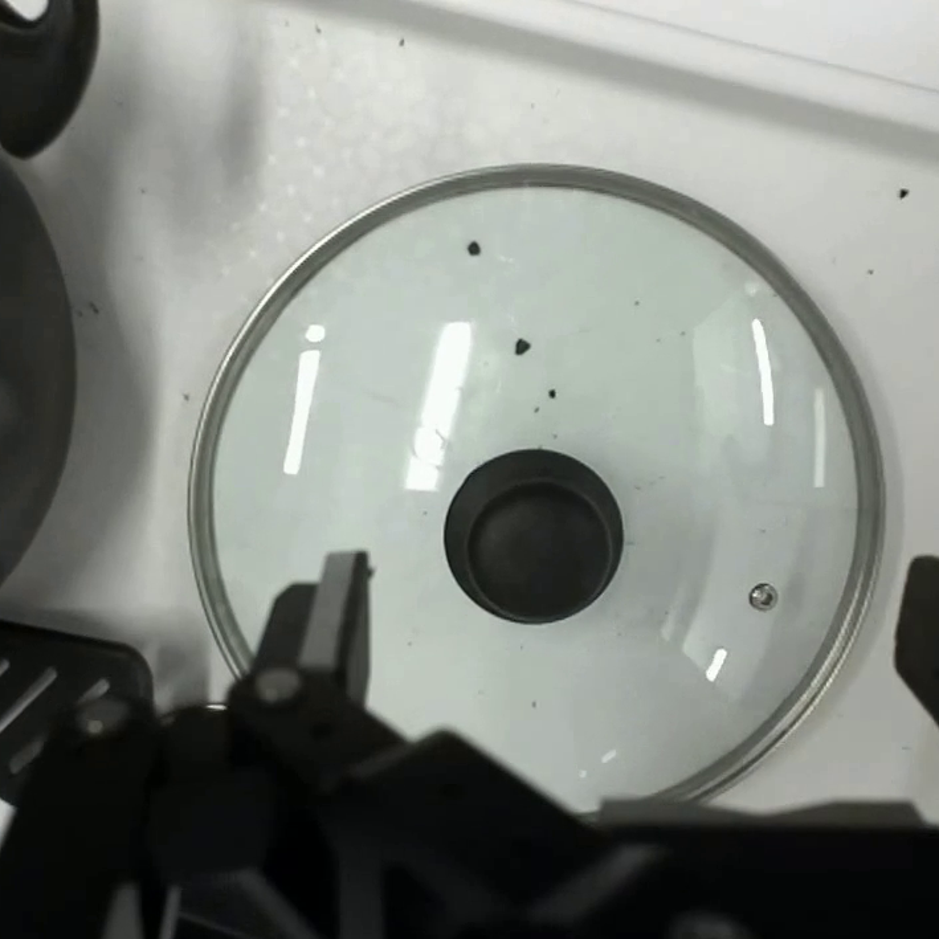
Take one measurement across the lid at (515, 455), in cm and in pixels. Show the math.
Physical span ≈ 24.5 cm
Opposite edges: (235, 342), (865, 598)
Span in pixels = √((865 - 235)² + (598 - 342)²) = 680 px
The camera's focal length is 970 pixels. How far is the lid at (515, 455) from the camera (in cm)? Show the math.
Depth = focal length × physical span / span in pixels = 970 × 24.5 / 680 = 34.9 cm
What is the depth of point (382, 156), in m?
0.341
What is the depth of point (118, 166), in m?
0.347
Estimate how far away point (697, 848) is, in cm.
9.1
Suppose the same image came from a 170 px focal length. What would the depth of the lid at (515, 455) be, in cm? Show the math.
Depth = focal length × physical span / span in pixels = 170 × 24.5 / 680 = 6.1 cm
